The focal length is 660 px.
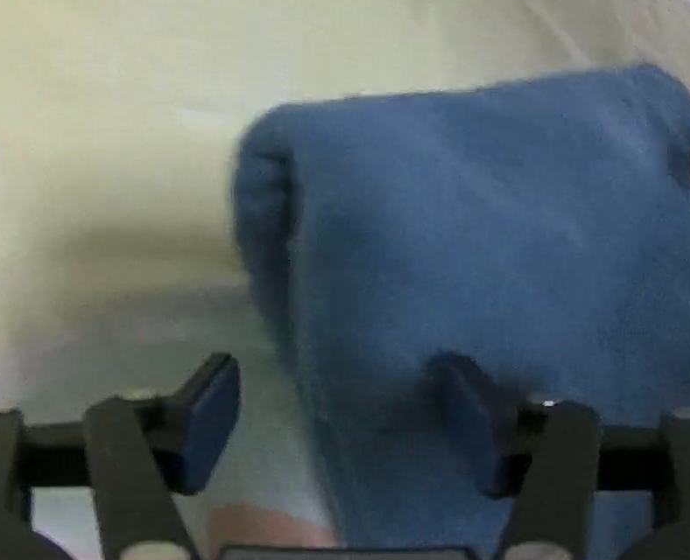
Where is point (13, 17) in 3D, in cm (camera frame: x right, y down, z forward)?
(-16.0, -12.2, 26.4)

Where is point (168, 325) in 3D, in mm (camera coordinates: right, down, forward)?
(-61, 16, 221)

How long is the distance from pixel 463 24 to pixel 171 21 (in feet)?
0.578

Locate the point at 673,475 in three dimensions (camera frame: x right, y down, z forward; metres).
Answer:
(0.043, 0.027, 0.076)

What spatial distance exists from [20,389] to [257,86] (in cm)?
17.4

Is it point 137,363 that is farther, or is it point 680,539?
point 137,363

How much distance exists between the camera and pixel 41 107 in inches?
9.68

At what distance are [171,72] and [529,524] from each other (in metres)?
0.261

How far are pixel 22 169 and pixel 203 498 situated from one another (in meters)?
0.142

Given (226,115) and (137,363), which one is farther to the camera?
(226,115)

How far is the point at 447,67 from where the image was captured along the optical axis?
0.340m

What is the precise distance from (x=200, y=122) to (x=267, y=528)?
168 millimetres

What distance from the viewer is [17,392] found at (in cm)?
19.1

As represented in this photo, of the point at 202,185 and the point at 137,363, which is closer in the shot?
the point at 137,363

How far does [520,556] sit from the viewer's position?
64mm

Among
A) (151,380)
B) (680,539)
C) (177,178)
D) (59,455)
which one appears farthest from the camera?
(177,178)

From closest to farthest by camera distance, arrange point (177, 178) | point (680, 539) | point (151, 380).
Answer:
point (680, 539)
point (151, 380)
point (177, 178)

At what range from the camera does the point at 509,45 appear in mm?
371

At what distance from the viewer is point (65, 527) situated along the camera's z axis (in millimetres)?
173

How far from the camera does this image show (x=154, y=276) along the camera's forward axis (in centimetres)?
22.8

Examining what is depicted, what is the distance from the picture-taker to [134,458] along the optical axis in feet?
0.277

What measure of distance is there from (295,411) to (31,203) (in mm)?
125

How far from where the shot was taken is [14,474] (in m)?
0.077
